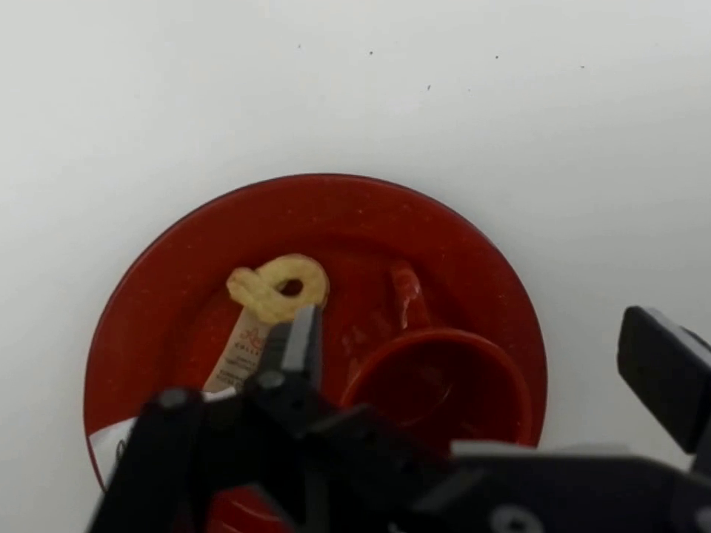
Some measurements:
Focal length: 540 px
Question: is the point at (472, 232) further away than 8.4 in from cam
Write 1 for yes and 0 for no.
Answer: 1

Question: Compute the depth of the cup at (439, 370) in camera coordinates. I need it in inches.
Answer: Maybe 12.8 in.

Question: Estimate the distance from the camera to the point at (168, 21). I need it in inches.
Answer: The camera is 11.0 in from the point at (168, 21).

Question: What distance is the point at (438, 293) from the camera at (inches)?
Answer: It's roughly 12.2 in from the lens.

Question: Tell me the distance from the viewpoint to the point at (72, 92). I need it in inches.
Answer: Somewhere near 11.1 in.

